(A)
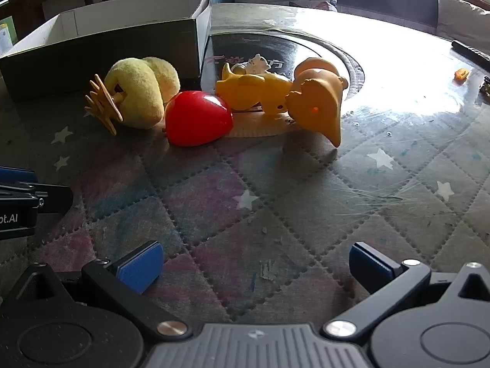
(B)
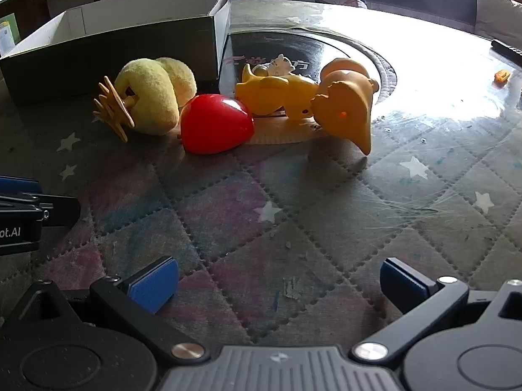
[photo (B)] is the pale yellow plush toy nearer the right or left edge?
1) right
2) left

2

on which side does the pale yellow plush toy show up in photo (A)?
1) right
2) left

2

